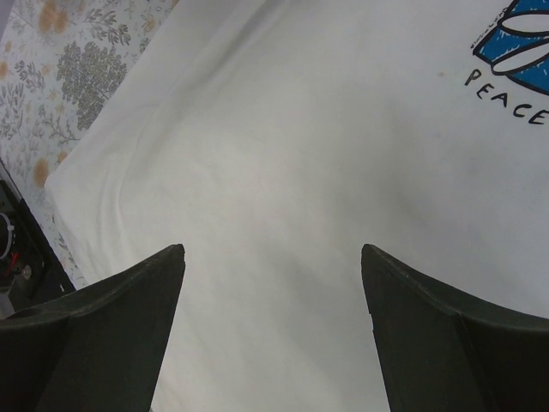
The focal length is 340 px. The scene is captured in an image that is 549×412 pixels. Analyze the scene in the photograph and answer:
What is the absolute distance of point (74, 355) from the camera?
6.9cm

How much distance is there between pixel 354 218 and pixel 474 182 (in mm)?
74

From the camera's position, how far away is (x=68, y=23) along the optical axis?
1.426 ft

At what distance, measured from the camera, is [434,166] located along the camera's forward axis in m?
0.20

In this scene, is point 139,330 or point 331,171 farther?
point 331,171

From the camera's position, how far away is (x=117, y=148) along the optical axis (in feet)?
1.19

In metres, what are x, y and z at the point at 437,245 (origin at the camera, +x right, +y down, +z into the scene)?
(0.097, 0.022, 0.201)

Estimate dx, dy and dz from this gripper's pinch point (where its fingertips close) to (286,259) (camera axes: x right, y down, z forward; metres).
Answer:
(0.010, 0.018, 0.104)

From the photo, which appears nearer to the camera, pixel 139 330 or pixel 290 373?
pixel 139 330

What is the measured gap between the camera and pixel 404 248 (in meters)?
0.21

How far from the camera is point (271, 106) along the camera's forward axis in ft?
0.88

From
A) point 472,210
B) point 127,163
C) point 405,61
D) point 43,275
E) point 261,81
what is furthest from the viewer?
point 43,275

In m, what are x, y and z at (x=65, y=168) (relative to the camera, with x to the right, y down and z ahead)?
(-0.260, -0.051, 0.415)

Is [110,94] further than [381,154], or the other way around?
[110,94]

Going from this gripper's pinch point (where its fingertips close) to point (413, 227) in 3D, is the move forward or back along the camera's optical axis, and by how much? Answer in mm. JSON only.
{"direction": "forward", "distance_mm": 59}

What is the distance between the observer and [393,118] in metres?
0.22

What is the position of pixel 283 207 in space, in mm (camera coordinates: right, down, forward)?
(7, -2, 257)

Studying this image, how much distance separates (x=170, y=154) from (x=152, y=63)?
0.339 ft

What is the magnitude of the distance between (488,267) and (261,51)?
0.23 m

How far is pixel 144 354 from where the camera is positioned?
0.344ft

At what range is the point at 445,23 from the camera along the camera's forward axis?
0.20 metres

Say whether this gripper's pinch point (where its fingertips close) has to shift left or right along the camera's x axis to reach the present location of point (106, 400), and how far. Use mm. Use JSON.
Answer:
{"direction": "left", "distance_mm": 40}

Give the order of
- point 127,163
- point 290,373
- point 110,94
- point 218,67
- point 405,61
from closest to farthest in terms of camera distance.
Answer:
point 405,61
point 290,373
point 218,67
point 127,163
point 110,94

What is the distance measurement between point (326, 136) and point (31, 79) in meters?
0.47

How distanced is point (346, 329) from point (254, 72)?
0.691ft

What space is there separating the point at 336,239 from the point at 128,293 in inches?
6.42

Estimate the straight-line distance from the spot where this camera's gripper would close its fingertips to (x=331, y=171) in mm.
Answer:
109
